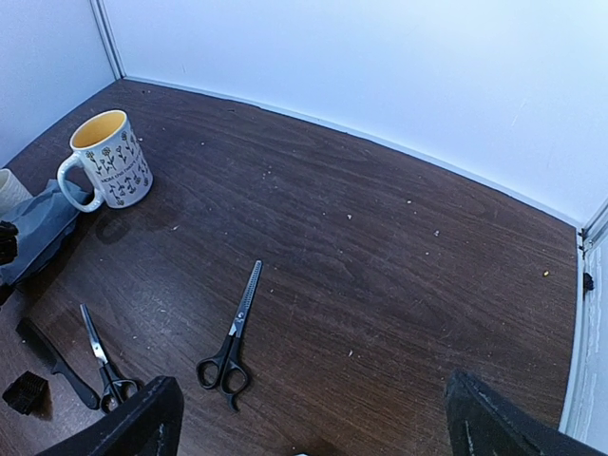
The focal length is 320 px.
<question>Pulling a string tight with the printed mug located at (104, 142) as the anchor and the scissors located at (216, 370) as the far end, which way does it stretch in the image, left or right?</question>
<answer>right</answer>
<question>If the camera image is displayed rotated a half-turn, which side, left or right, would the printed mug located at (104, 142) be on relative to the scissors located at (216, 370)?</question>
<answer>right</answer>
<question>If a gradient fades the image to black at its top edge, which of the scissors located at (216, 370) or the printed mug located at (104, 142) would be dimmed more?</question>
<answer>the printed mug</answer>
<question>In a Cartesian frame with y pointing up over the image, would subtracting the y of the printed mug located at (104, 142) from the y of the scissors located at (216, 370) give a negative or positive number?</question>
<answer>negative</answer>
